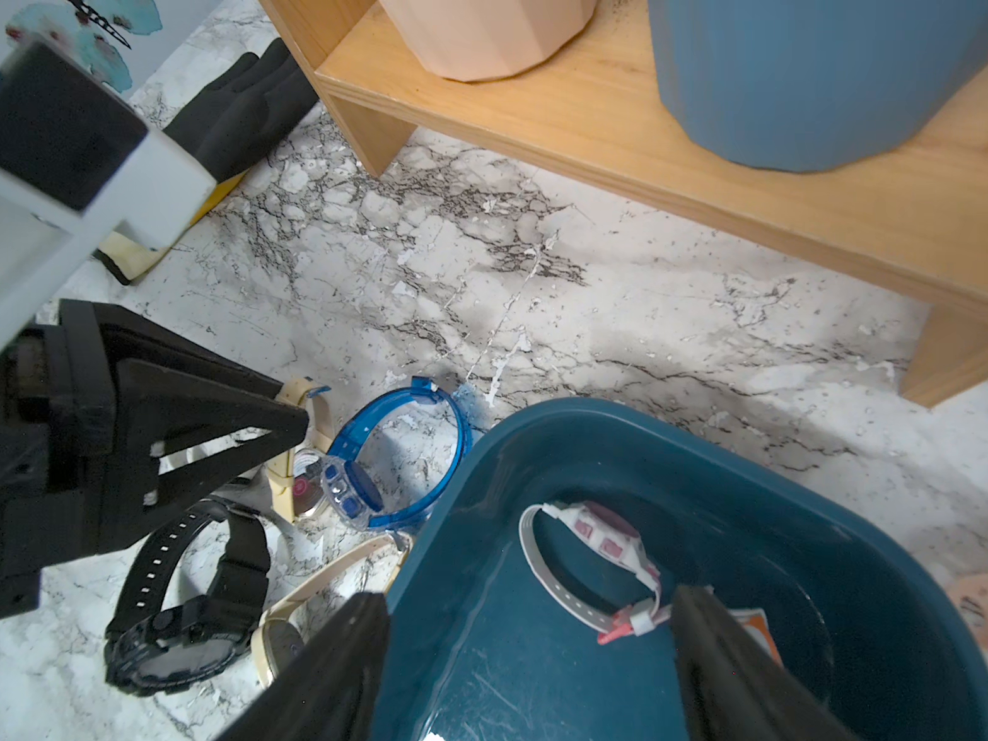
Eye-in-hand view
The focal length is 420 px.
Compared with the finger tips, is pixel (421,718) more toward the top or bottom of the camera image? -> Pixel (421,718) is closer to the bottom edge than the finger tips.
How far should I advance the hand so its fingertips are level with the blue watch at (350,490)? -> 3.8 in in the pointing direction.
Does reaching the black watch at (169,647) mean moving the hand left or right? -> Left for the black watch at (169,647).
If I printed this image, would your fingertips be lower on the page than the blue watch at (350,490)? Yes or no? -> Yes.
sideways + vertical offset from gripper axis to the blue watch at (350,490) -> It's 3.2 in to the left and 2.0 in down in the gripper's frame.
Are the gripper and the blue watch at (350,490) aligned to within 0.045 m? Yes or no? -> no
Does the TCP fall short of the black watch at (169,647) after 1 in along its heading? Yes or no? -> yes
